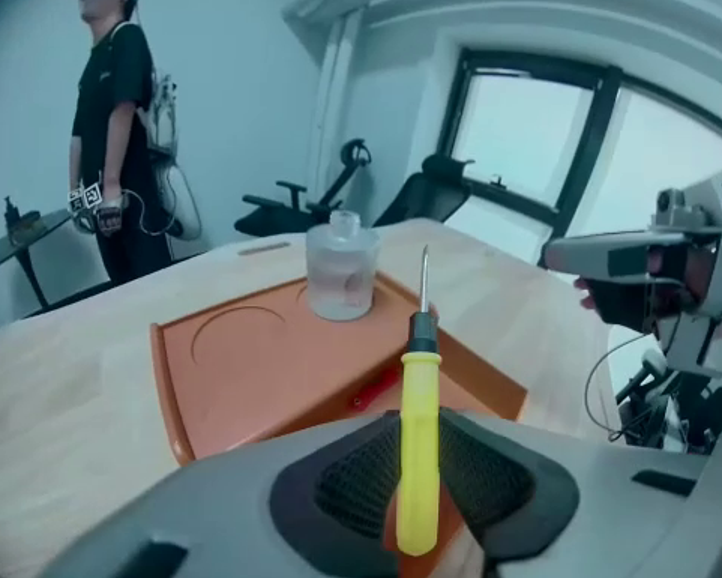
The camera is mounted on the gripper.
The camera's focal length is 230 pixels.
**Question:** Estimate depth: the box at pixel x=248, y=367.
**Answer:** 0.16 m

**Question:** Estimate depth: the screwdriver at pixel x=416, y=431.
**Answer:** 0.09 m

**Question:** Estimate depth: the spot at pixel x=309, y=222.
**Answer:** 1.41 m

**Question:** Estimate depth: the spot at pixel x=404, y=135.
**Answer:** 1.25 m

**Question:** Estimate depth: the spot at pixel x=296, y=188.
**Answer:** 1.68 m

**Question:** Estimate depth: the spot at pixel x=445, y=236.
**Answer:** 0.75 m

